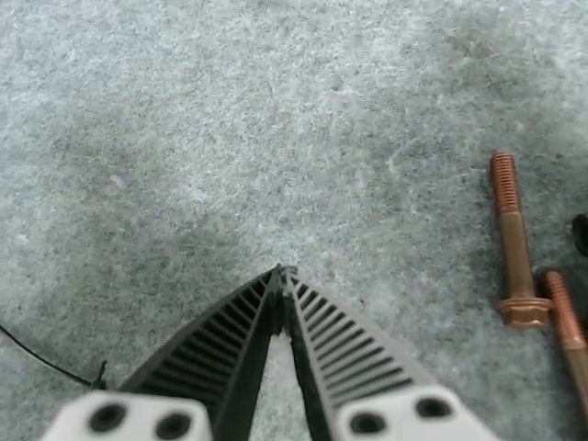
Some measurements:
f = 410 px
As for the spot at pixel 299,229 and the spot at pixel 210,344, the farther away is the spot at pixel 299,229.
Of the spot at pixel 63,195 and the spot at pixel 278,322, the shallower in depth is the spot at pixel 278,322.
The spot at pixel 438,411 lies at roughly 2.9 inches from the camera.
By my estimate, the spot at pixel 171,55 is 8.8 inches from the camera.
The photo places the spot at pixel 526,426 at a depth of 5.9 inches.
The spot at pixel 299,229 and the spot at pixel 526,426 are 4.5 inches apart.
